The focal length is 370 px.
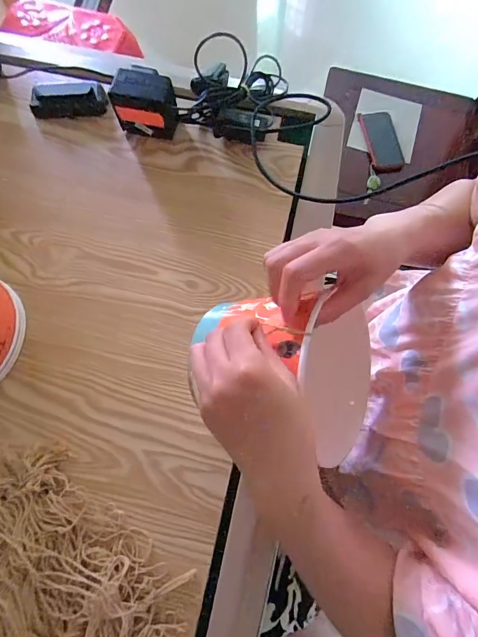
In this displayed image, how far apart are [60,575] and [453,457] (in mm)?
383

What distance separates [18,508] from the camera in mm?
397

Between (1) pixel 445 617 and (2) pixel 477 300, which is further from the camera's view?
(2) pixel 477 300

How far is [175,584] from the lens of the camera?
40.1 cm

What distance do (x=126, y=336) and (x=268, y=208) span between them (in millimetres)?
261

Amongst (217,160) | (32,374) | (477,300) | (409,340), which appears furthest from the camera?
(217,160)

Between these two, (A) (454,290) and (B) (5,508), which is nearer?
(A) (454,290)

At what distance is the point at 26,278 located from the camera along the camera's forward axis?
50.3cm

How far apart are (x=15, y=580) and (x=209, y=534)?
0.625ft

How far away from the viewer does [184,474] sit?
432 mm

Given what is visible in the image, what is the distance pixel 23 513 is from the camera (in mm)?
396

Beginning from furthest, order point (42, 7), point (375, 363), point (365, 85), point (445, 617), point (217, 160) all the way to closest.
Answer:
point (365, 85), point (42, 7), point (217, 160), point (375, 363), point (445, 617)

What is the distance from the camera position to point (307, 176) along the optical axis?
1.963 ft

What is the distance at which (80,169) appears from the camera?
560 mm

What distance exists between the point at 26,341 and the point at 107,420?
15.0 cm

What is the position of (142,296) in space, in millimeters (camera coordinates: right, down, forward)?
(-127, -30, 492)

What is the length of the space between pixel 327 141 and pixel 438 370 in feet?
1.385

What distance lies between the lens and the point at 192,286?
497 mm

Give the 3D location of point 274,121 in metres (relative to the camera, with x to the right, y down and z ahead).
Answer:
(0.052, -0.288, 0.542)

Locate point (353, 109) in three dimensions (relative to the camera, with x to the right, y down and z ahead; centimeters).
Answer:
(31.1, -56.7, 100.5)

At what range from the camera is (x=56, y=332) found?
1.594ft

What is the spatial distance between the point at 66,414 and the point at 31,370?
0.251 ft
